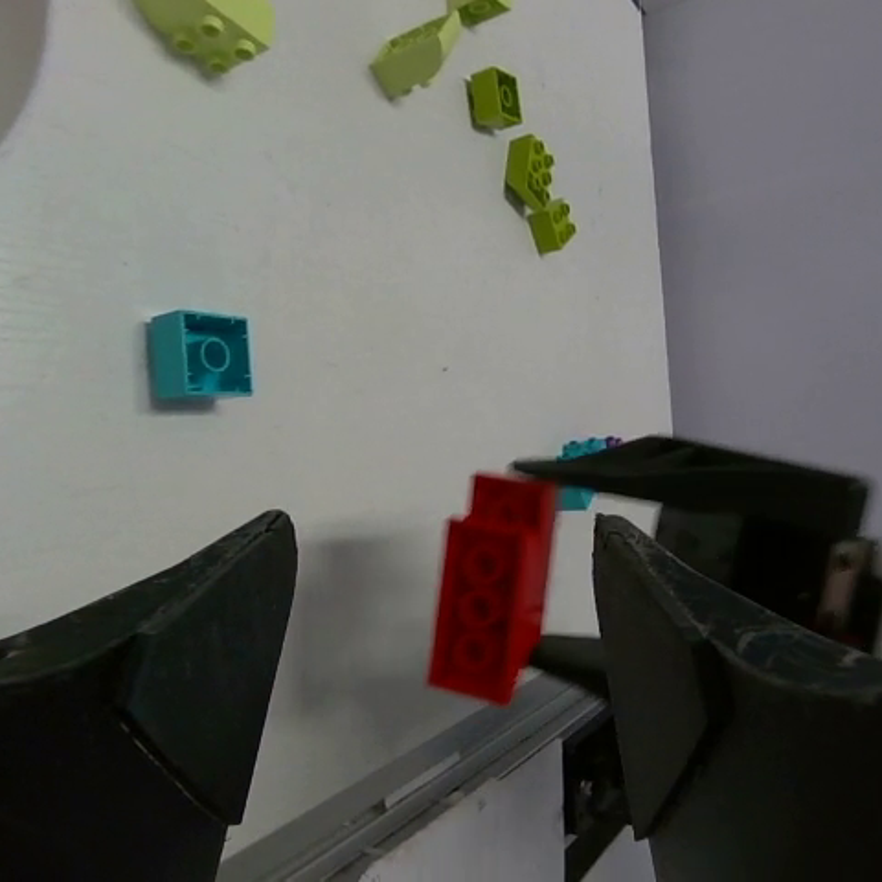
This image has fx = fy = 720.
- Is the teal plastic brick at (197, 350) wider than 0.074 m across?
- no
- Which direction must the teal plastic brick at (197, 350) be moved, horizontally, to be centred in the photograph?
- right
